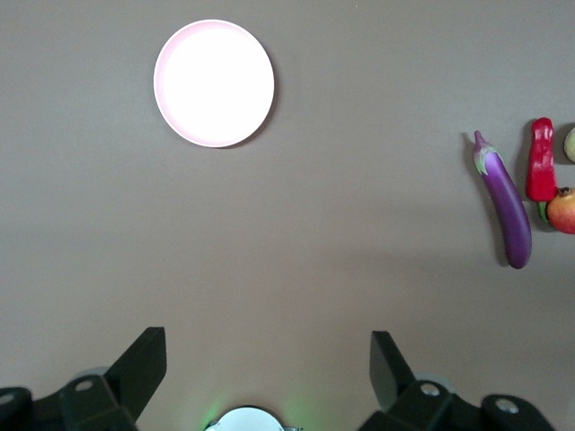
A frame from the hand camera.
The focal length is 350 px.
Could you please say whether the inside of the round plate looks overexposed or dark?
Overexposed
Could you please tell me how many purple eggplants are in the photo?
One
What distance separates pixel 454,20 from the camera? Tell me briefly.
21.8 inches.
How far into the scene is the pink plate near 215,83, counting from the camera? Tell me briefly.
Depth: 23.0 inches.
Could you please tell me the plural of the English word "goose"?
Geese
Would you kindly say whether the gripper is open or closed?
Open
Distance of the eggplant near 505,208 from the lens? Tell me briefly.
Its depth is about 22.9 inches.
Depth estimate for pixel 466,198, please. Tell me briefly.
About 23.9 inches from the camera.
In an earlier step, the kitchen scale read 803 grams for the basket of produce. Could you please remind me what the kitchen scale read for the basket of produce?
803 grams
